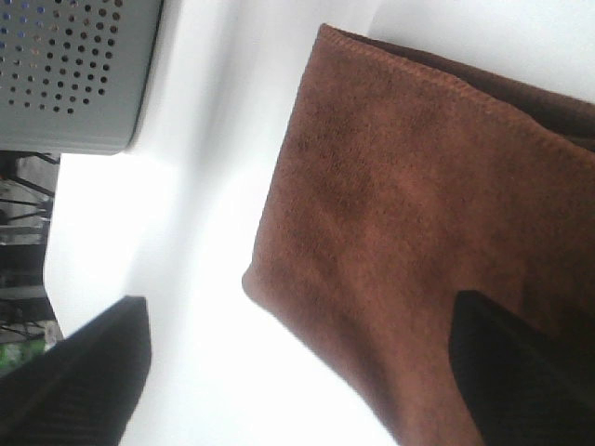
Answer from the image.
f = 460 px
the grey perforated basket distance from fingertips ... 29 centimetres
